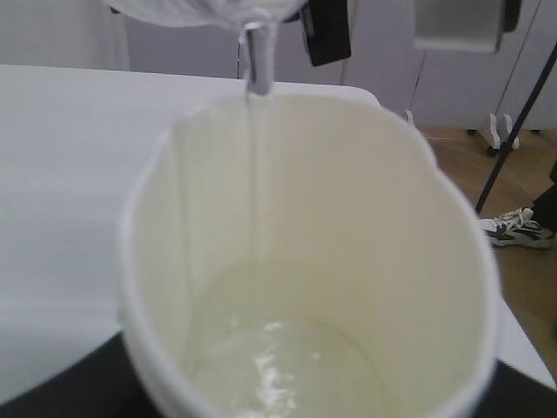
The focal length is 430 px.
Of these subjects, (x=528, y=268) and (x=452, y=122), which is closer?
(x=528, y=268)

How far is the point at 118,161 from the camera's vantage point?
12.63 inches

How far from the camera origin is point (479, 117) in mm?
2035

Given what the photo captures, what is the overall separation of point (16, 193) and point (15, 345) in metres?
0.12

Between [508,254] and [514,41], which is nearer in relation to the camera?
[508,254]

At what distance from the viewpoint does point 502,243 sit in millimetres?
1420

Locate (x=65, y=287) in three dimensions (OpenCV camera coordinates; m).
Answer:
(-0.108, 0.047, 0.219)

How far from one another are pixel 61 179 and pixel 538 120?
7.762 feet

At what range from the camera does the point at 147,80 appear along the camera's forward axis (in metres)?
0.46

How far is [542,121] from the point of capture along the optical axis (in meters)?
2.15

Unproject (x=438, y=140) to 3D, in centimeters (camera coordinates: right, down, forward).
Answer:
(75.5, -25.6, 203.4)

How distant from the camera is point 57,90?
41.7 cm

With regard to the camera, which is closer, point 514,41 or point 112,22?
point 112,22

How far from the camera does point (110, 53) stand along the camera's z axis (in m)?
1.32

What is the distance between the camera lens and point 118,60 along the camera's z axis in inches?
54.23

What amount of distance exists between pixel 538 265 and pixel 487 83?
0.94m

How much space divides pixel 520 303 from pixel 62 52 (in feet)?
4.50

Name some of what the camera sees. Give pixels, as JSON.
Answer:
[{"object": "water", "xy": [258, 166]}]
